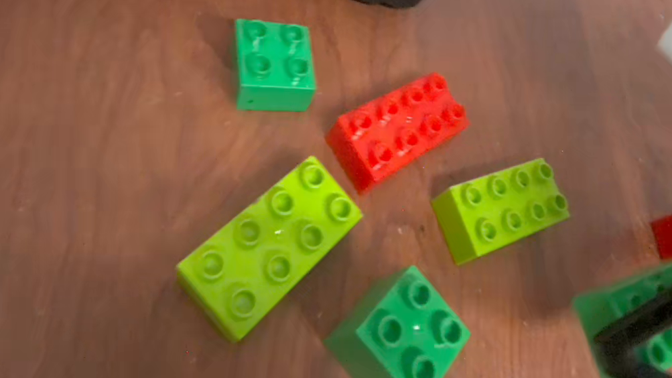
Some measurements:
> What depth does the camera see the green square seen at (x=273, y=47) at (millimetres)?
197 millimeters
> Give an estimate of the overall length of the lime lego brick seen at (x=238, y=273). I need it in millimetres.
64 millimeters
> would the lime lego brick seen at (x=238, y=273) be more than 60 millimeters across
No
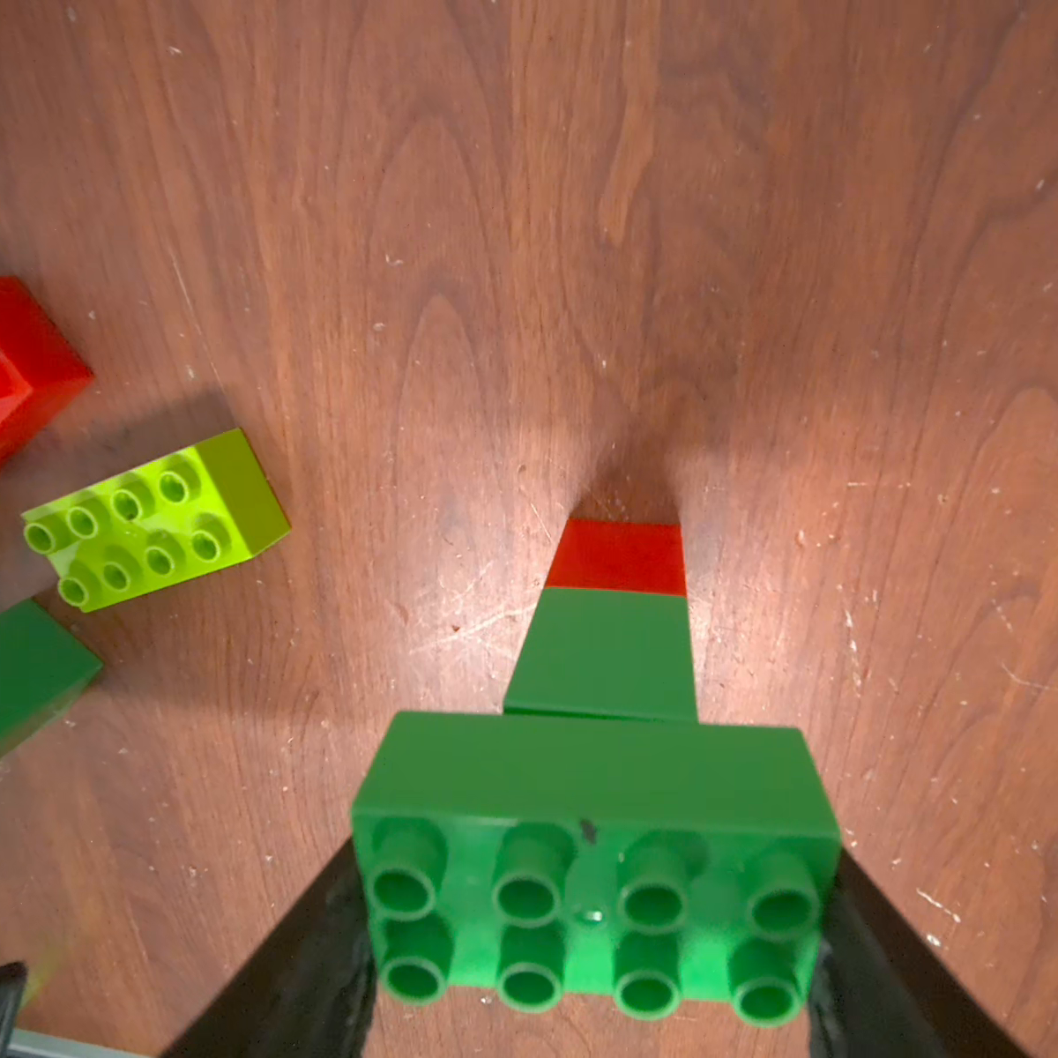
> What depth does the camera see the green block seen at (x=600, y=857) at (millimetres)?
77 millimeters
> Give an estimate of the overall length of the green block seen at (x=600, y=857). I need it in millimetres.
63 millimeters
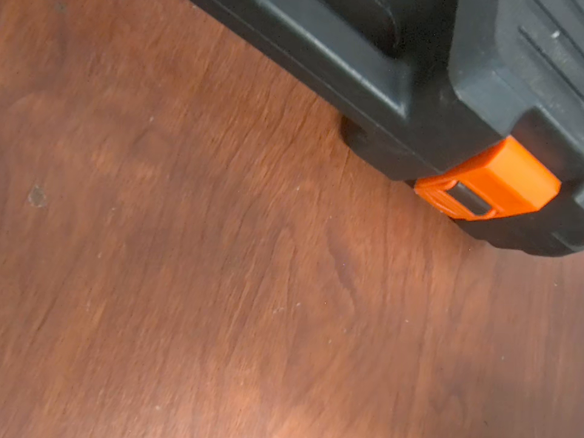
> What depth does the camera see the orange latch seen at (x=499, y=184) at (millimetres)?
169 millimeters
